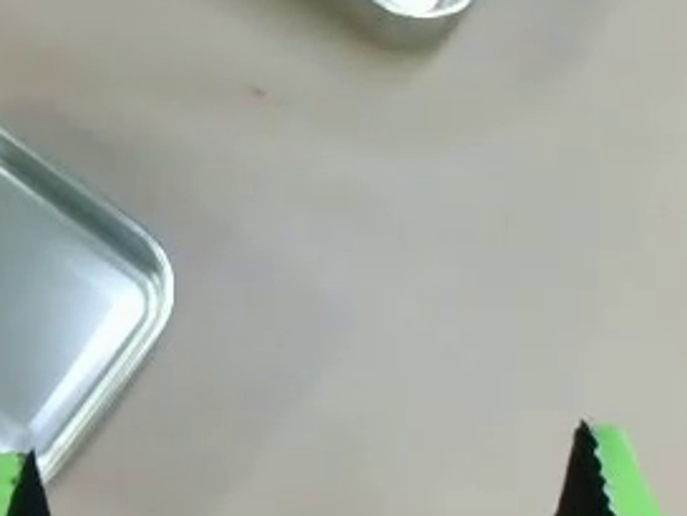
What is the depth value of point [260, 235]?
41.1 centimetres
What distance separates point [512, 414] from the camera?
41.1 centimetres
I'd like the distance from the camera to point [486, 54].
43.9 centimetres
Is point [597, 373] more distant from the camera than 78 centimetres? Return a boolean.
false
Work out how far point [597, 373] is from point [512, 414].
4.6 centimetres
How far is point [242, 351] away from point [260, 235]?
5.3 centimetres
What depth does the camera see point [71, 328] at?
39.0 centimetres
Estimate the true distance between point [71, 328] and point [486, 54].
23.7 centimetres
